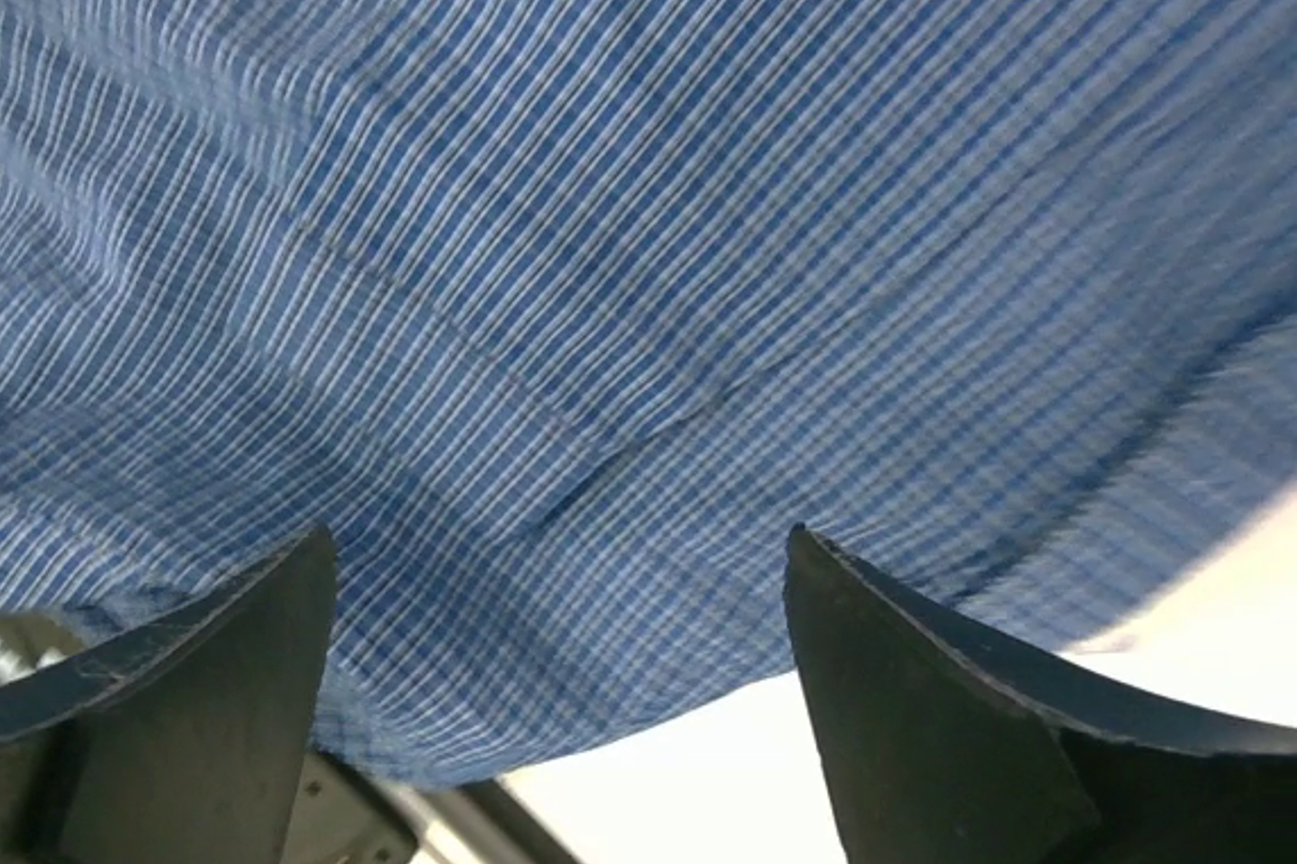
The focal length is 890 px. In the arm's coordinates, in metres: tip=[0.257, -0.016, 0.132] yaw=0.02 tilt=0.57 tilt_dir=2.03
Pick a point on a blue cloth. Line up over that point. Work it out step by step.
Blue cloth: pixel (558, 246)
Spot straight below the gripper: (659, 383)
Offset right in the picture ≈ -0.028 m
Offset up in the picture ≈ 0.037 m
Picture right, in the arm's axes = (cos(yaw), sin(yaw)) = (cos(0.02), sin(0.02)) = (1.000, 0.020)
Picture up, in the arm's axes = (-sin(yaw), cos(yaw)) = (-0.020, 1.000)
Move = offset right · picture right + offset up · picture up = -0.028 · (1.000, 0.020) + 0.037 · (-0.020, 1.000) = (-0.029, 0.036) m
Goal = tip + move = (0.257, -0.016) + (-0.029, 0.036) = (0.228, 0.020) m
Length of the move = √((-0.029)² + 0.036²) = 0.046 m
Lined up before the move (within 0.02 m)? 0.046 ≥ 0.02, so no
